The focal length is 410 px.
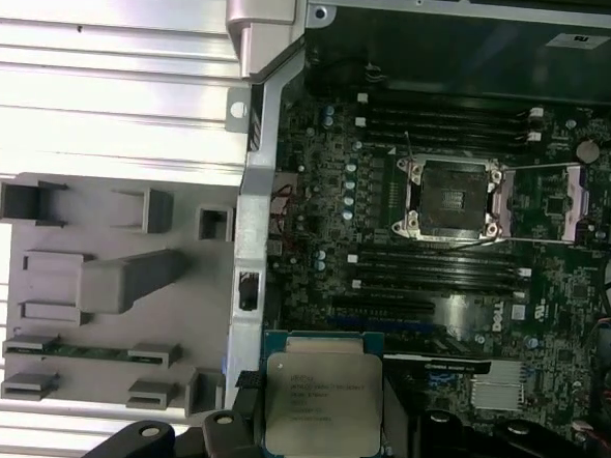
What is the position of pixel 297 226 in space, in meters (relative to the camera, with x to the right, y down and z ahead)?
(-0.007, -0.002, 0.352)

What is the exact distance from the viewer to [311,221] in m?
0.36

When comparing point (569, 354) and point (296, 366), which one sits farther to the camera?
point (569, 354)

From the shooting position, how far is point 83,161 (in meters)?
0.37

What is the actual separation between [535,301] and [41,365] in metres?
0.45

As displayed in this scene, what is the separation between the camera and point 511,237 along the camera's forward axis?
0.36m

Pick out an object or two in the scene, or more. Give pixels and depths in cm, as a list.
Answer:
- socket (451,195): 36.1 cm
- cpu (322,401): 14.6 cm

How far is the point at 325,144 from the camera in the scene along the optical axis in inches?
14.20

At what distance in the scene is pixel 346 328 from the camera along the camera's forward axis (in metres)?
0.36

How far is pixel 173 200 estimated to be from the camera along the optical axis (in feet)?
1.22

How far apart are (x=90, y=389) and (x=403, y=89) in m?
0.39

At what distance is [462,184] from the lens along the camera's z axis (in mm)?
360

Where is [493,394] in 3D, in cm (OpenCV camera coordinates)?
(16.6, 14.6, 36.0)

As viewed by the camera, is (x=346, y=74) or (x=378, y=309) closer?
(x=346, y=74)

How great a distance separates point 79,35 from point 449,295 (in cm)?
41.2

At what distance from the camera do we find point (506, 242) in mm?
365

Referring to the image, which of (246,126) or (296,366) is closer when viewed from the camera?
(296,366)

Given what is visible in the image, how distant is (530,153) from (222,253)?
28.9cm
